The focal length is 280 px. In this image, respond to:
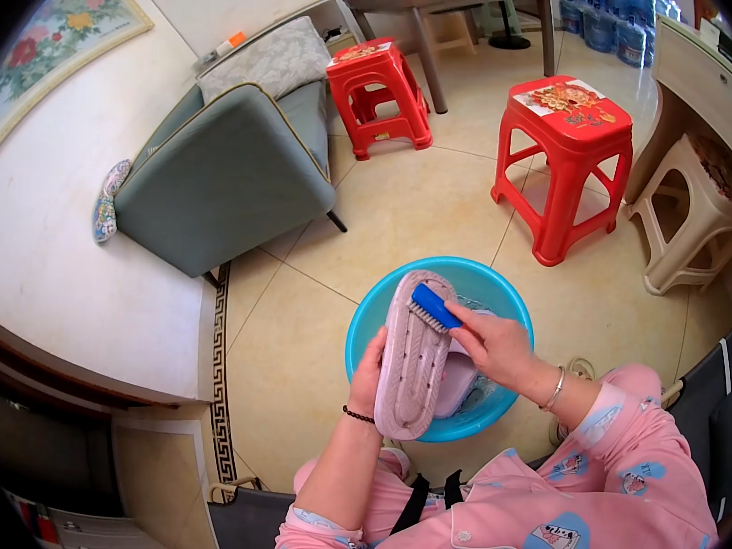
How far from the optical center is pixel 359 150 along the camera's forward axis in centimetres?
126.3

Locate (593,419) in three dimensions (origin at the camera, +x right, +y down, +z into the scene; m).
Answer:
(0.258, 0.167, 0.211)

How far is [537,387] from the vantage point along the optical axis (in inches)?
10.25

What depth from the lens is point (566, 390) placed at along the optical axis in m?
0.242

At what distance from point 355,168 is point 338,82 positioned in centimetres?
45.5

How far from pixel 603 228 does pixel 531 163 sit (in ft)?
1.305

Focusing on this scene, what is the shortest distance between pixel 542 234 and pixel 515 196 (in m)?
0.147

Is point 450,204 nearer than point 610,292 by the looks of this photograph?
No

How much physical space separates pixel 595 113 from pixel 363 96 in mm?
1188

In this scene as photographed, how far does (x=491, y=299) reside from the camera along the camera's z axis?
53.3 cm

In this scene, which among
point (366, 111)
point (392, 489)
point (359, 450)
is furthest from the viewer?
point (366, 111)

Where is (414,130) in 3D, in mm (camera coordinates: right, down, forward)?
(208, -631, 1106)

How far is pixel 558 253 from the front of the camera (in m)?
0.733

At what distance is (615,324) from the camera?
590 mm

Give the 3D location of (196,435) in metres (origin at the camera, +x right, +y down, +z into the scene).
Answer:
(-0.823, 0.768, 1.010)

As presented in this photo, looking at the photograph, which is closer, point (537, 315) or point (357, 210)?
point (537, 315)

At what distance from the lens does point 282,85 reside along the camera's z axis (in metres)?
1.227

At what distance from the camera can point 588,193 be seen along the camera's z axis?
768 mm

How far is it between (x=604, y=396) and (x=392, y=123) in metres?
1.204

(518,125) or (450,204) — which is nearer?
(518,125)

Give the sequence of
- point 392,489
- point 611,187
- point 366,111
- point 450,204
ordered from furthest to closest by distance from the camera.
1. point 366,111
2. point 450,204
3. point 611,187
4. point 392,489

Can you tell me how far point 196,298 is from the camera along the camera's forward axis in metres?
1.180

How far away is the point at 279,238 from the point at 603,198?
1.398 m
